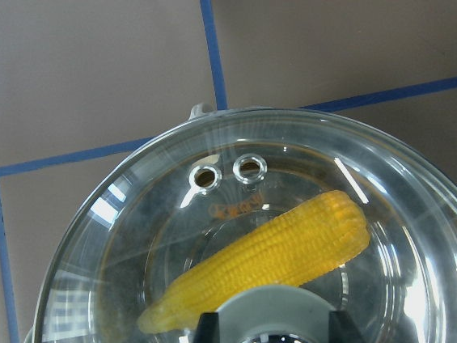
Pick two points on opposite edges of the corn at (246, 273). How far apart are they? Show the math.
Actual size ≈ 16.8 cm
Endpoints: (141, 329), (362, 212)
Size in the image = √((362 − 141)² + (329 − 212)²) = 250 px
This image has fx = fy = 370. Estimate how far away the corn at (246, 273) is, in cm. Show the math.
Depth = focal length × actual size ÷ size in the image = 370 × 16.8 ÷ 250 = 24.9 cm
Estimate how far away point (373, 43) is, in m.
0.344
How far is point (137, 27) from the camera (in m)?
0.369
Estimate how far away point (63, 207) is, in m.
0.368
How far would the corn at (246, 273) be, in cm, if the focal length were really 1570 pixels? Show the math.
Depth = focal length × actual size ÷ size in the image = 1570 × 16.8 ÷ 250 = 105.5 cm
